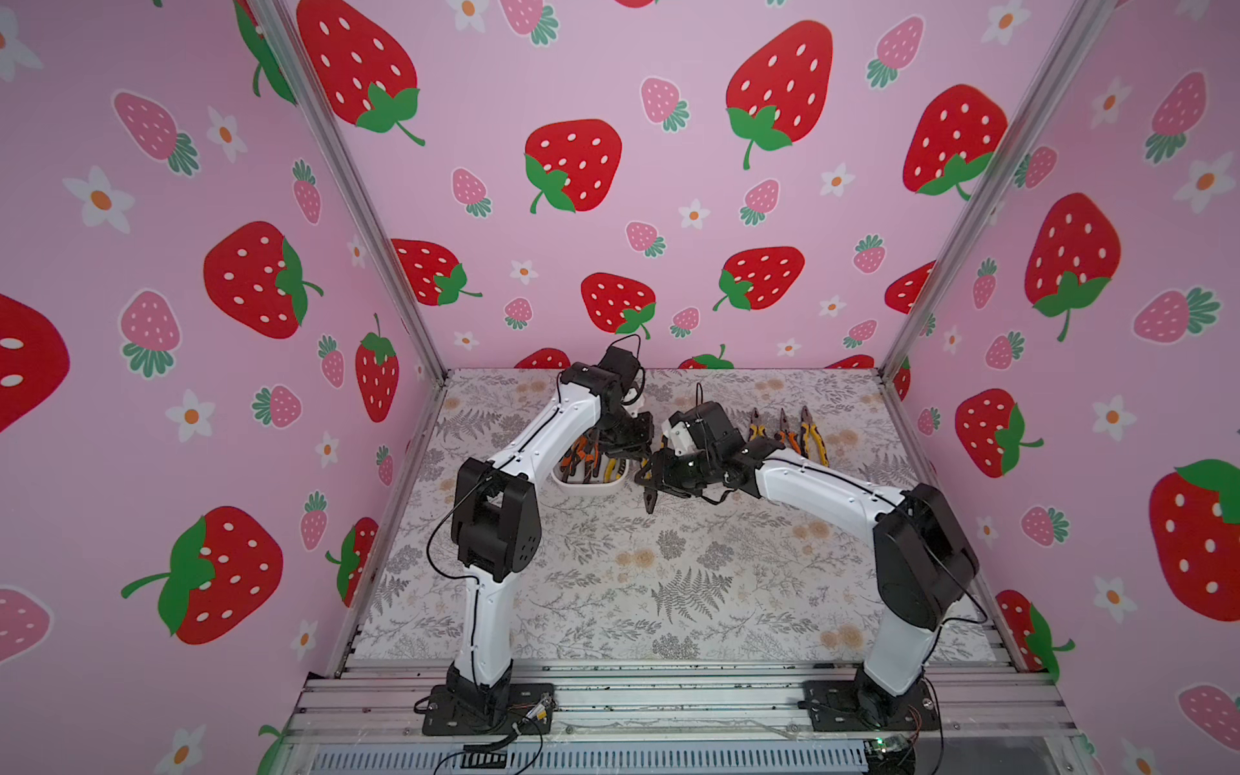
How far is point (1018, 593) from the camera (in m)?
0.844
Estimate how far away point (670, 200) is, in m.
0.933
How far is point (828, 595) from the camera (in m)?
0.871
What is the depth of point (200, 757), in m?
0.594
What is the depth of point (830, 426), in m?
1.128
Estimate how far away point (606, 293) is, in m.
1.096
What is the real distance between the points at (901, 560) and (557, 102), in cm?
85.9
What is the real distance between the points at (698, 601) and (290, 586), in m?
0.663
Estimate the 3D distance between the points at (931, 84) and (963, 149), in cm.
15.0
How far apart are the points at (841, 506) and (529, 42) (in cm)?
83.1
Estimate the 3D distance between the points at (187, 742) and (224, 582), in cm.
18.6
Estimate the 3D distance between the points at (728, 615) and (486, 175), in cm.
93.6
